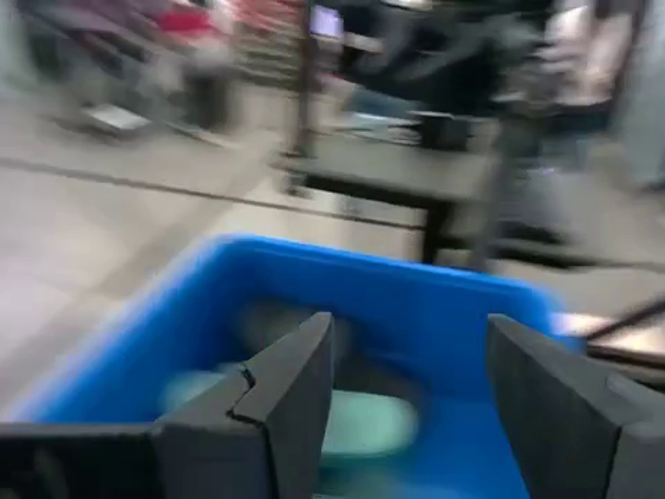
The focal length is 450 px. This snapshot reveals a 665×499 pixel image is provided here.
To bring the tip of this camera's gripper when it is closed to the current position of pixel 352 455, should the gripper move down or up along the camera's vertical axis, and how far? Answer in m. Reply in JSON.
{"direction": "down", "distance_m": 0.184}

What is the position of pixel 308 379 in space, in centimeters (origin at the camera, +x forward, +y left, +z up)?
(7.8, 0.4, -2.3)

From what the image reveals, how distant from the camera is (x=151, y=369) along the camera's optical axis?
456 millimetres

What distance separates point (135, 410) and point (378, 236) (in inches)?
96.42

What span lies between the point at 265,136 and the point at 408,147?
3491 millimetres

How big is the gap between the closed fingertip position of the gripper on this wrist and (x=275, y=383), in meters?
0.047

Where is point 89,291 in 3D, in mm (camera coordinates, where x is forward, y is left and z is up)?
(2213, 1145, -201)

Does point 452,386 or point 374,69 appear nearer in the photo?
point 374,69

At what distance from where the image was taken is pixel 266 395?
0.217 feet

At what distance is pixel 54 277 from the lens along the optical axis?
7.518 feet

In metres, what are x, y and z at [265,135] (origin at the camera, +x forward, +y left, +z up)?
(4.500, 0.651, 1.126)

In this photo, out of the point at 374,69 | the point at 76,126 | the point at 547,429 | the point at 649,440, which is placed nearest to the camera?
the point at 649,440

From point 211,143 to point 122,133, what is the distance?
73.5cm

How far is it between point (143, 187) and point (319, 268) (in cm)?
301.6

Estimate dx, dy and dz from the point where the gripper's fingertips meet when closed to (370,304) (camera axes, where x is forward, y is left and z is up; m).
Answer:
(0.483, -0.032, -0.052)

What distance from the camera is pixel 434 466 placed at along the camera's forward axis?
529 millimetres

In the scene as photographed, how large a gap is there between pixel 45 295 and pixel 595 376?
251.3 cm

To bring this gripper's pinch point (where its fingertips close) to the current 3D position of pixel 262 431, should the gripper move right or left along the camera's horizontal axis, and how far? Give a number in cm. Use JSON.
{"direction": "left", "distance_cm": 2.8}

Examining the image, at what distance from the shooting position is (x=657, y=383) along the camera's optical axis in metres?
0.645

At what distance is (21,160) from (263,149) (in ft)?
6.021

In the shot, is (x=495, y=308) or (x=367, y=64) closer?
(x=367, y=64)

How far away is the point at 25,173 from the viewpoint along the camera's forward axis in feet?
11.076

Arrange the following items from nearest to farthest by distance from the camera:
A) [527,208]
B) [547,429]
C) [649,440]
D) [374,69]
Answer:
1. [649,440]
2. [547,429]
3. [374,69]
4. [527,208]

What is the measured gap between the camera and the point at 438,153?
1.154 metres

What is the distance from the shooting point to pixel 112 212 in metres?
2.911

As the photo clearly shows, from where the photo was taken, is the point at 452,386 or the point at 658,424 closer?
the point at 658,424

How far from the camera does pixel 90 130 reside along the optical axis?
4.075 m
